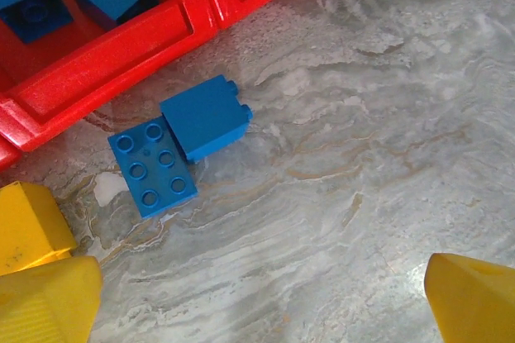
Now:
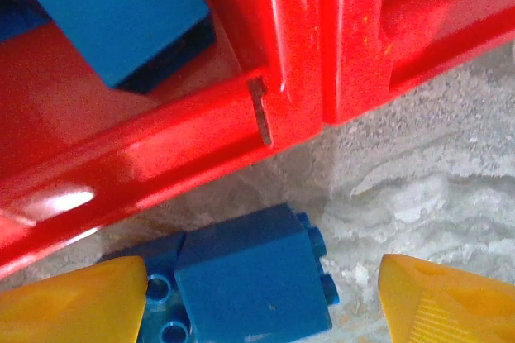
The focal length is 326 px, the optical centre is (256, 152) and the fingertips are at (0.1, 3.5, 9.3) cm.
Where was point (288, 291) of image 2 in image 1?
[223, 107]
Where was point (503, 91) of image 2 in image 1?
[321, 21]
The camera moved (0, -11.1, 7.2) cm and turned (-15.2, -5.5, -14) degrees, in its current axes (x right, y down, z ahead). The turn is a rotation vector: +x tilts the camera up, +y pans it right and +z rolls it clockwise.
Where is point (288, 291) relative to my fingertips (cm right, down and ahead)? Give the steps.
In image 1: (223, 107)
Lens distortion: small
Without the rotation = (223, 107) rotated by (15.2, 5.5, 14) degrees = (277, 11)
Parallax in y = 11 - 291 = -280 px
Pixels from centre = 11 - 152 = -141 px
Depth = (focal length * move down - pixels from centre * move ahead) / parallax = (326 * (-11.1) - (-141) * 7.2) / (-280) = (-3618.6 - (-1015.2)) / (-280) = -2603.4 / (-280) = 9.3 cm
Right of the camera = (x - centre x) * depth / focal length = (288 - 256) * 9.3 / 326 = 0.9 cm
Down from the camera = (y - centre y) * depth / focal length = (291 - 152) * 9.3 / 326 = 4.0 cm
Offset = (right, down, depth) - fingertips = (0.9, 4.0, 9.3) - (0.1, 3.5, 9.3) = (0.8, 0.5, 0.0) cm
Is that point where the fingertips would close? yes
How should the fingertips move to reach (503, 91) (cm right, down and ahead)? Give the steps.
In image 1: (321, 21)
Lens distortion: small
Without the rotation = (321, 21) rotated by (15.2, 5.5, 14) degrees = (415, -71)
Parallax in y = -71 - 91 = -162 px
Pixels from centre = -71 - 152 = -223 px
Depth = (focal length * move down - pixels from centre * move ahead) / parallax = (326 * (-11.1) - (-223) * 7.2) / (-162) = (-3618.6 - (-1605.6)) / (-162) = -2013 / (-162) = 12.4 cm
Right of the camera: about 9.6 cm
Down from the camera: about -2.4 cm
Offset = (right, down, depth) - fingertips = (9.6, -2.4, 12.4) - (0.1, 3.5, 9.3) = (9.5, -5.9, 3.1) cm
Is that point where the fingertips would close? no
